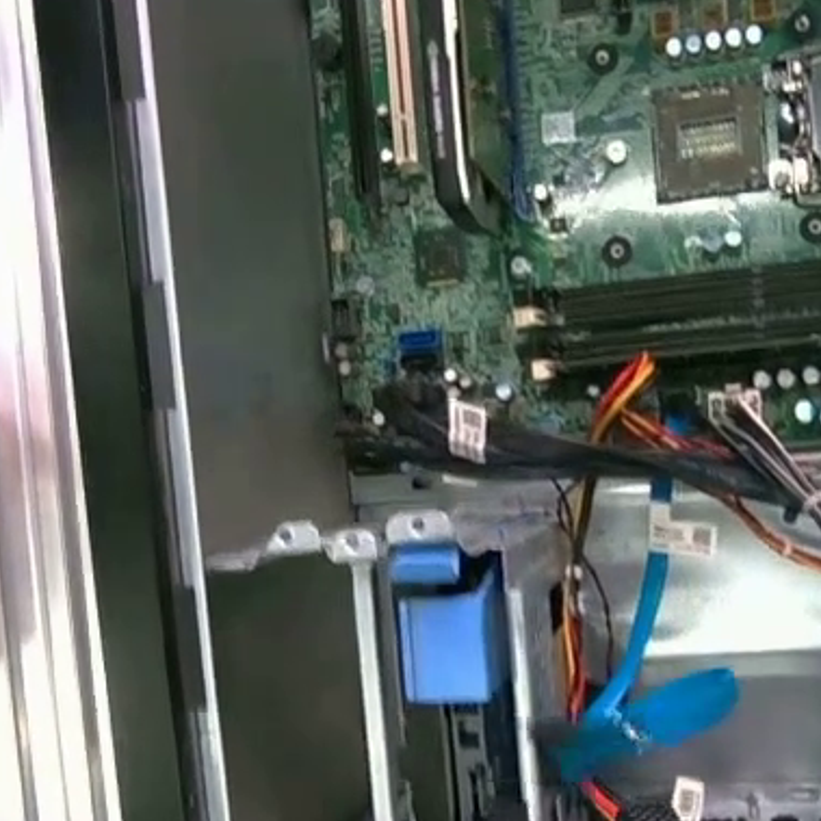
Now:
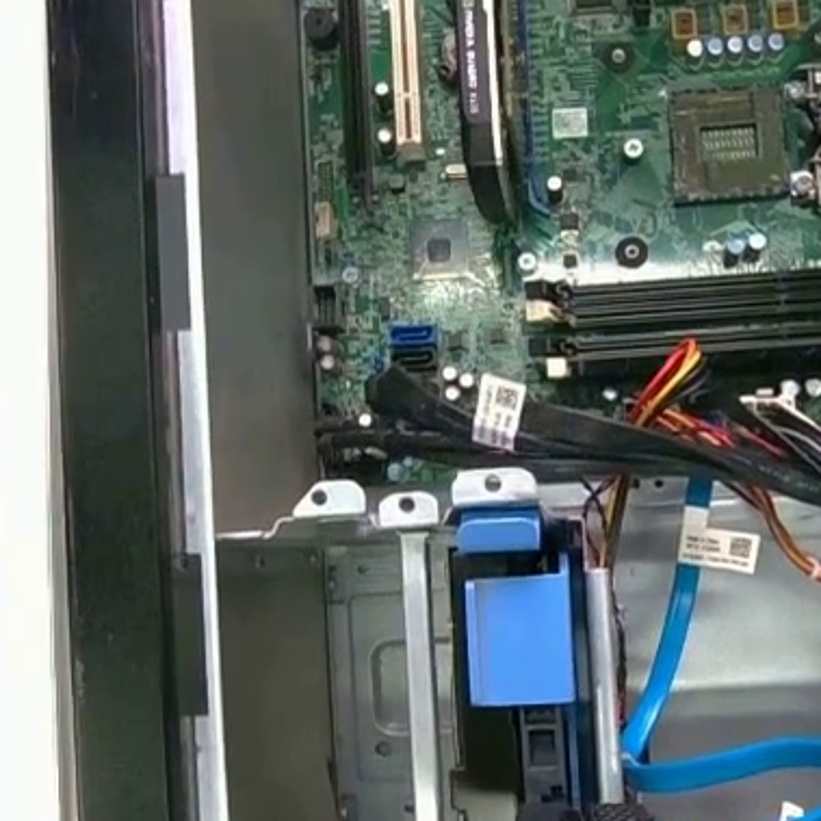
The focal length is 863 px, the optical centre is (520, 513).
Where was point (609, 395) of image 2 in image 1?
[593, 391]
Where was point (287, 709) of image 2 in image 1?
[314, 674]
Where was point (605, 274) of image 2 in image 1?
[592, 274]
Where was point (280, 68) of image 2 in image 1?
[288, 101]
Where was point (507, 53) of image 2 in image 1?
[472, 91]
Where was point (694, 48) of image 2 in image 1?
[672, 47]
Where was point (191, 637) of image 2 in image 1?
[190, 650]
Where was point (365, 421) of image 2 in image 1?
[378, 419]
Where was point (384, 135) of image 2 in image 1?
[386, 154]
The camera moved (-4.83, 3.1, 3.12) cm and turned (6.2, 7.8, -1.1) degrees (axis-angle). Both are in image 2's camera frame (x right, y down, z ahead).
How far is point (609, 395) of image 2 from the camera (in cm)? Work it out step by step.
Same point in image 1: (593, 391)
Lens distortion: small
Without the rotation = (593, 391) rotated by (-6.2, -7.8, 1.1) degrees = (476, 486)
Parallax in x = 476 - 609 = -133 px
Pixels from centre = 476 - 520 = -44 px
Depth = (focal length · move right - pixels from centre · move ahead) / parallax = (863 · (-4.83) - (-44) · 3.12) / (-133) = (-4168.29 - (-137.28)) / (-133) = -4031.01 / (-133) = 30.3 cm
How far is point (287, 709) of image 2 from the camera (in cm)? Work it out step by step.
Same point in image 1: (314, 674)
Lens distortion: small
Without the rotation = (314, 674) rotated by (-6.2, -7.8, 1.1) degrees = (173, 777)
Parallax in x = 173 - 287 = -114 px
Pixels from centre = 173 - 520 = -347 px
Depth = (focal length · move right - pixels from centre · move ahead) / parallax = (863 · (-4.83) - (-347) · 3.12) / (-114) = (-4168.29 - (-1082.64)) / (-114) = -3085.65 / (-114) = 27.1 cm
